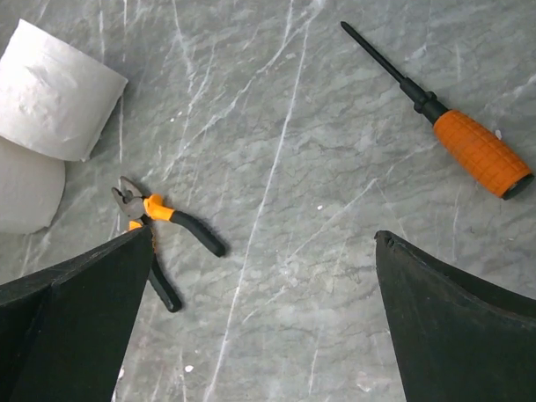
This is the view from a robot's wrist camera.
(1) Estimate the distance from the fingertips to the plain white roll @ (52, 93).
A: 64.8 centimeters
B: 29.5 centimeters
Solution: B: 29.5 centimeters
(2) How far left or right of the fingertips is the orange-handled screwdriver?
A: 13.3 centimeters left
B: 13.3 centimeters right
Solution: B: 13.3 centimeters right
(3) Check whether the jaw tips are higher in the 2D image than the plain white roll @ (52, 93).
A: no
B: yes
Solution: A: no
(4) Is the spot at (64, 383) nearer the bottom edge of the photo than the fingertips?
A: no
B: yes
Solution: B: yes
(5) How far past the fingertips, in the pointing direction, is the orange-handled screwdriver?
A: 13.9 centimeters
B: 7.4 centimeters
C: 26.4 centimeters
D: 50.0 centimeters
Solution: B: 7.4 centimeters
